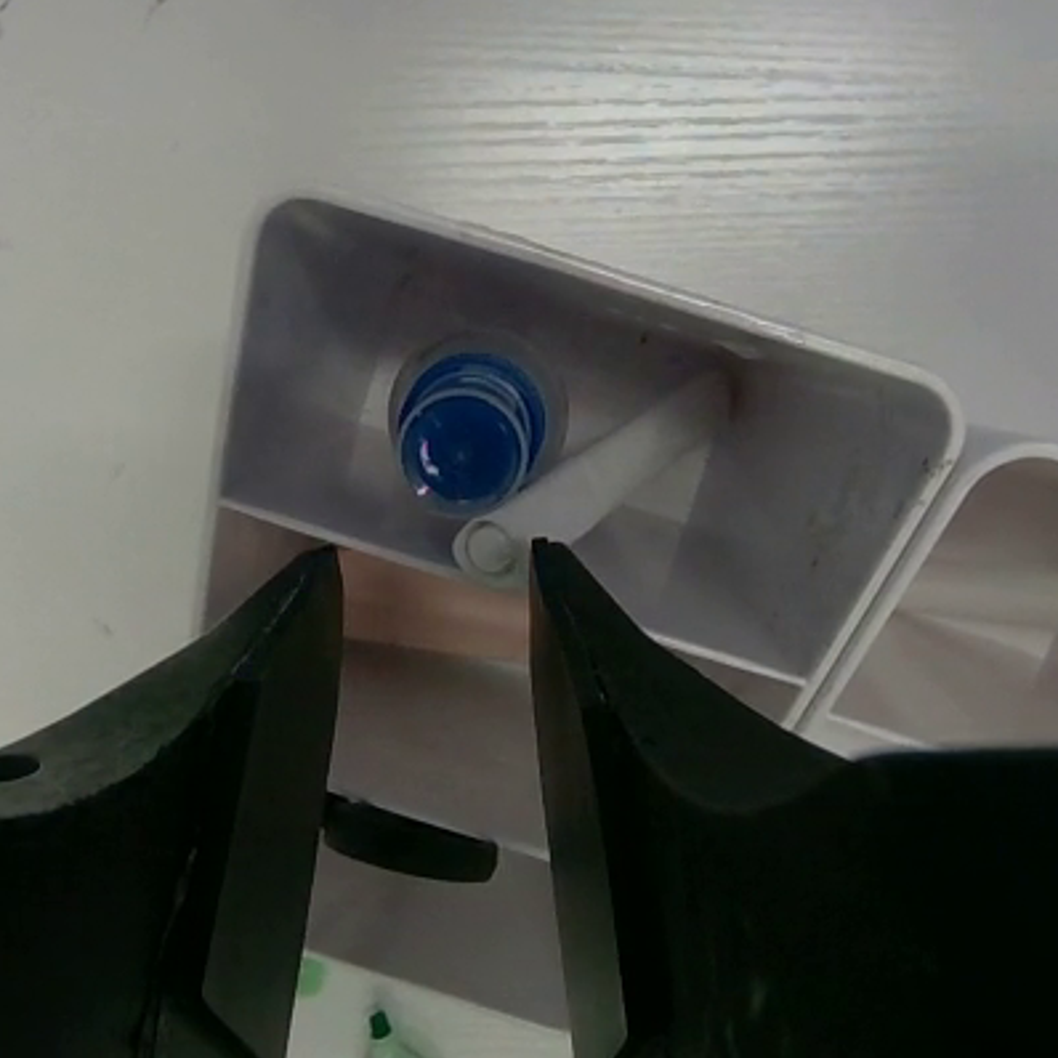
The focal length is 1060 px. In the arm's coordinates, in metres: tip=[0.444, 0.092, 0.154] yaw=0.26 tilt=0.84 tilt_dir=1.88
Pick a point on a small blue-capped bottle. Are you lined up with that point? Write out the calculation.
Small blue-capped bottle: pixel (479, 416)
Where the gripper would land if lowered straight down: (439, 556)
Gap right in the image ≈ 0.008 m
Gap up in the image ≈ 0.022 m
Image right, in the arm's axes = (cos(yaw), sin(yaw)) = (cos(0.26), sin(0.26)) = (0.966, 0.257)
Image up, in the arm's axes = (-sin(yaw), cos(yaw)) = (-0.257, 0.966)
Move = gap right × image right + gap up × image up = 0.008 × (0.966, 0.257) + 0.022 × (-0.257, 0.966) = (0.002, 0.023) m
New position = tip + move = (0.444, 0.092) + (0.002, 0.023) = (0.446, 0.115) m
Length of the move = √(0.002² + 0.023²) = 0.023 m
Lined up (within 0.02 m)? 0.023 ≥ 0.02, so no
